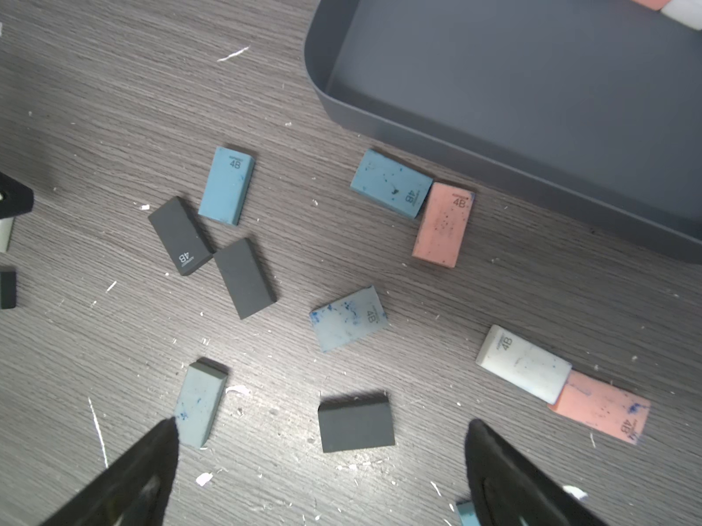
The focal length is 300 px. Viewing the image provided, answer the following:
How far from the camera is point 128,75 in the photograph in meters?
0.20

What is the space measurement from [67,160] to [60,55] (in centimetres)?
7.5

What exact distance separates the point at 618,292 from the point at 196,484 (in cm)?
29.0

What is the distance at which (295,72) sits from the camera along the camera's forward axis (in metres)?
0.20

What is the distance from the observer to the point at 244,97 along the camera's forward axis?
0.20 metres

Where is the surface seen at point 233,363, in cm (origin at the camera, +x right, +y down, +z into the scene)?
(-8.0, 6.3, 19.3)

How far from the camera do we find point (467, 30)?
7.54 inches

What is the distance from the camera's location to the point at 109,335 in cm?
19.7

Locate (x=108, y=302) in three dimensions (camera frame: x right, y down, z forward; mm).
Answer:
(-174, 27, 198)

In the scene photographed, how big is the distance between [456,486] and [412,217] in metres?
0.16

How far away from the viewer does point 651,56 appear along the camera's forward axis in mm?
187

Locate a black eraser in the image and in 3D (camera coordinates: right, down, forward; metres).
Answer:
[356, 424], at (0.002, 0.091, 0.179)

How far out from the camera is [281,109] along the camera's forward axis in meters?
0.20

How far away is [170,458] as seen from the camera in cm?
8.8

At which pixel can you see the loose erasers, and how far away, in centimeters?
[225, 187], 18.5 centimeters

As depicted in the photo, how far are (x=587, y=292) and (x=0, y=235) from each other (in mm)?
401
